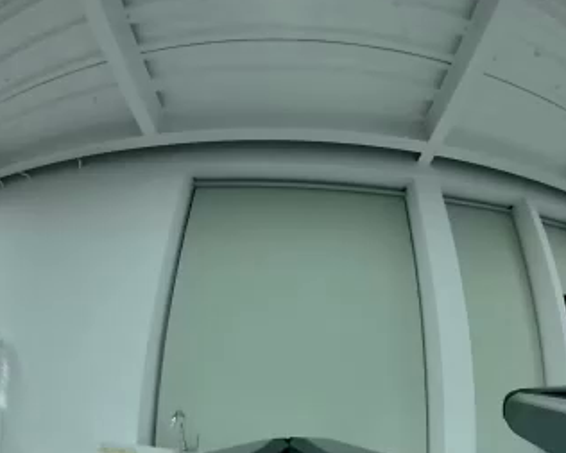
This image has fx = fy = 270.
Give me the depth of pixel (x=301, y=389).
122 centimeters
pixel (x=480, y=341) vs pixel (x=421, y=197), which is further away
pixel (x=421, y=197)
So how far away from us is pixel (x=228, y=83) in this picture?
168 centimeters
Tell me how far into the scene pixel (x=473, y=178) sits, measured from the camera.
182 centimeters
